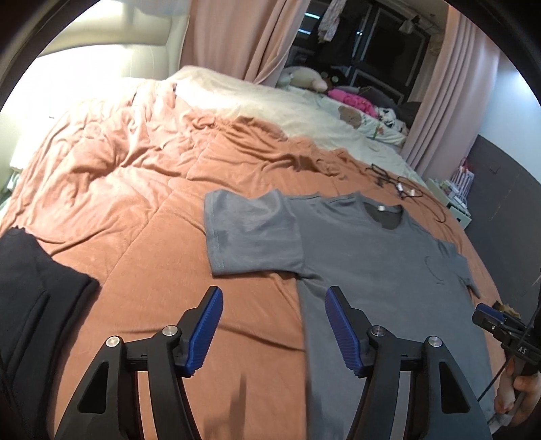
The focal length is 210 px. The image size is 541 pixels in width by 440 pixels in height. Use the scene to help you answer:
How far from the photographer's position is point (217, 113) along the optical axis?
670 mm

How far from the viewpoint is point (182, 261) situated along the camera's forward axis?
0.274 meters

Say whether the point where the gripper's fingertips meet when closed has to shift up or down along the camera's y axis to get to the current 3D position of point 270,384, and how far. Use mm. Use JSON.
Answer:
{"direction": "down", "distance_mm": 130}

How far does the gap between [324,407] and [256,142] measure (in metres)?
0.653

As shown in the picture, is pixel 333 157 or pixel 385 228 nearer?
pixel 385 228

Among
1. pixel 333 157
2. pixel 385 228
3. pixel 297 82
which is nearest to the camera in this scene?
pixel 385 228

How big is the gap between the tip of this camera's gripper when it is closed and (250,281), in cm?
15.8

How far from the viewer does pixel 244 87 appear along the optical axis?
88.9 centimetres

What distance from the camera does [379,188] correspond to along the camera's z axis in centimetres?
58.8

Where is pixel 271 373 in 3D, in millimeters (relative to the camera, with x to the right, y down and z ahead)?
(0, 156, 196)

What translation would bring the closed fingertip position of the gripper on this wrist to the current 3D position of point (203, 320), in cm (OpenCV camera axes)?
(-3.0, 0.2, -4.9)

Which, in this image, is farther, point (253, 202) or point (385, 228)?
point (385, 228)

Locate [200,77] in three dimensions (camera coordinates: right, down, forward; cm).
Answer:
(-35.8, -78.4, 78.1)

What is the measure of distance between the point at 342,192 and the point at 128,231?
495 mm

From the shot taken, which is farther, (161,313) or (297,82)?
(297,82)

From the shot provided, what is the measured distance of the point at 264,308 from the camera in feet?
0.840

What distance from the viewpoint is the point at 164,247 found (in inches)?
11.11

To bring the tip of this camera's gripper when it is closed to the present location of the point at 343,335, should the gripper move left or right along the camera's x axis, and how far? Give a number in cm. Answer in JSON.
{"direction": "right", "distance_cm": 3.1}

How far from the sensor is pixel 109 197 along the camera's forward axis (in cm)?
31.7

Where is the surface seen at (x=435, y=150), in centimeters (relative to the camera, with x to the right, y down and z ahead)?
(132.9, -67.9, 119.8)

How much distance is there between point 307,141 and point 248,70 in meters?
0.844

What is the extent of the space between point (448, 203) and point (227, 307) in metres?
1.697

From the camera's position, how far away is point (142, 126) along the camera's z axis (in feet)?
1.360

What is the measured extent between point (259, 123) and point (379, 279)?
59.4 centimetres

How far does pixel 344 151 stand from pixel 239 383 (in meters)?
0.791

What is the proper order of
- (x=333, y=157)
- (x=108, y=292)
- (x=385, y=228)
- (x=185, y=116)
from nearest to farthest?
(x=108, y=292) < (x=385, y=228) < (x=185, y=116) < (x=333, y=157)

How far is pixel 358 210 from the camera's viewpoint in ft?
1.618
